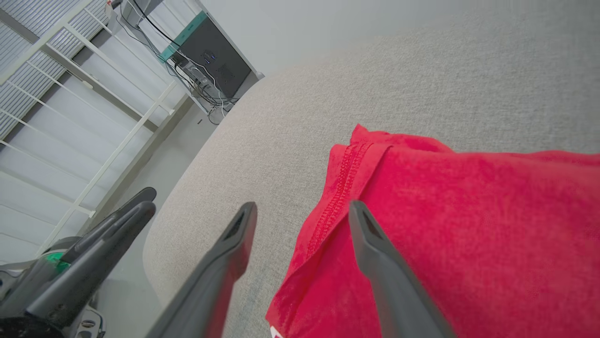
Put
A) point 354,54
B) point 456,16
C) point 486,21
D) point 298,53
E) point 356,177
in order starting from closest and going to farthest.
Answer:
point 356,177 → point 486,21 → point 456,16 → point 354,54 → point 298,53

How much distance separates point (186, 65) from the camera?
4.251 ft

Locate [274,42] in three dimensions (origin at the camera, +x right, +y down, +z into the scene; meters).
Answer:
(-0.083, -0.499, 0.793)

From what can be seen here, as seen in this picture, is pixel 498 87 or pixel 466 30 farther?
pixel 466 30

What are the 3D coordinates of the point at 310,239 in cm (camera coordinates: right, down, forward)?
(0.7, 3.3, 14.8)

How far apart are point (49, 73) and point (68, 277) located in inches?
86.03

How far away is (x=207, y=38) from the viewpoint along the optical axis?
1276 mm

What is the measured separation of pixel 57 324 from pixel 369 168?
204 millimetres

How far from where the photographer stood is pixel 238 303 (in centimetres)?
21.1

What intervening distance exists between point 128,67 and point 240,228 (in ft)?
7.402

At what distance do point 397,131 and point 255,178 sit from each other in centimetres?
17.3

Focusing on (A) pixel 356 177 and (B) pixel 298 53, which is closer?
(A) pixel 356 177

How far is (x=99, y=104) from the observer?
1675 mm

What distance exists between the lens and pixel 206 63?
1315 millimetres

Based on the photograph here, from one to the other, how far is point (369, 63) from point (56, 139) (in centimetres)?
216.2

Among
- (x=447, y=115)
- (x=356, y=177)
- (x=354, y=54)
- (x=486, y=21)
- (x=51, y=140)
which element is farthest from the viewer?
(x=51, y=140)

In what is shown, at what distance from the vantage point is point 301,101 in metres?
0.345

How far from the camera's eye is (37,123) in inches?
63.63

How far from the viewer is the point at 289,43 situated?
76.6 centimetres

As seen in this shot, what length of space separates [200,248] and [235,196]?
0.250 feet

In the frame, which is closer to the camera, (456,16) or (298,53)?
(456,16)

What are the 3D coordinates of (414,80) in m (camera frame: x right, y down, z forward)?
(0.113, -0.105, 0.224)

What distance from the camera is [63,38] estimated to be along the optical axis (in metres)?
1.469
